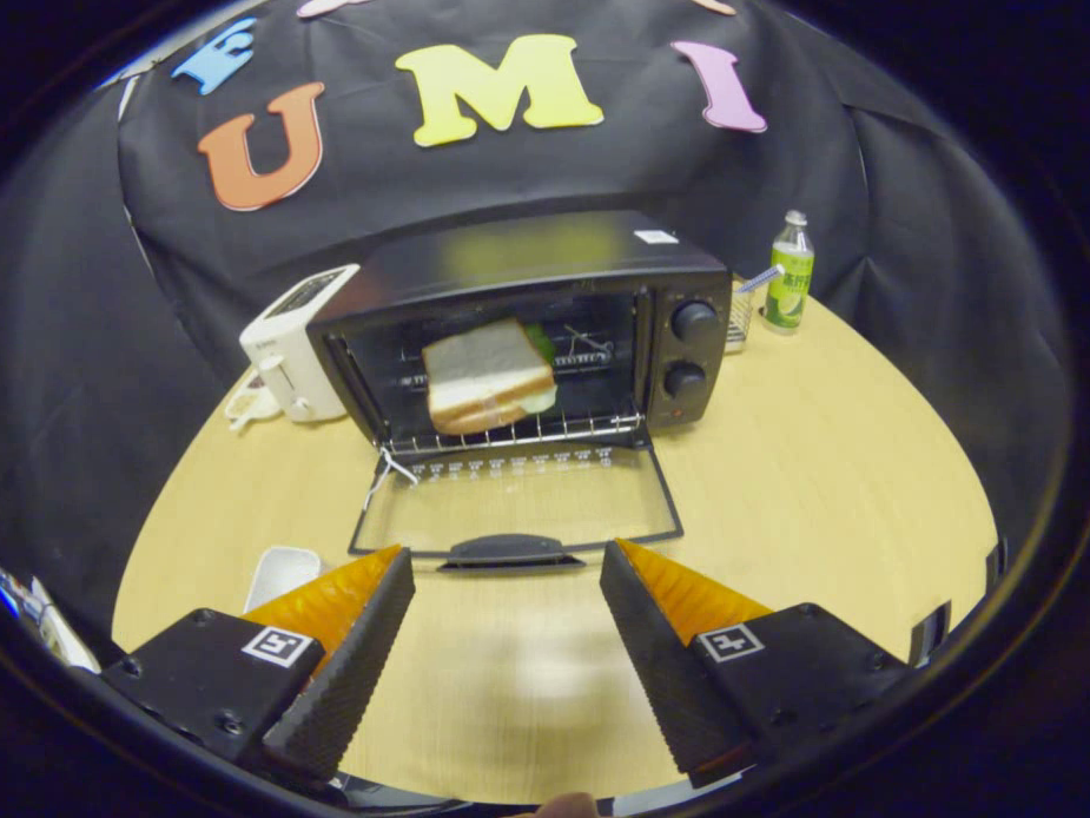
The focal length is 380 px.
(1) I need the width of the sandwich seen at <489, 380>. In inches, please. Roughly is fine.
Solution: 4 in.
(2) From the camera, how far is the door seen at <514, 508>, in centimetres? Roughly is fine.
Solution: 31 cm.
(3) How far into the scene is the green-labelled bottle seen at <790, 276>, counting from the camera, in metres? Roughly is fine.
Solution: 0.36 m.
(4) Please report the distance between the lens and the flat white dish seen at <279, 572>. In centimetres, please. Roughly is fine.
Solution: 27 cm.
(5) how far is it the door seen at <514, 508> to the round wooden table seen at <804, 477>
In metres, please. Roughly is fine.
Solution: 0.28 m.
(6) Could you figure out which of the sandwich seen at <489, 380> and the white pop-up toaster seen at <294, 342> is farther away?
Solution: The white pop-up toaster.
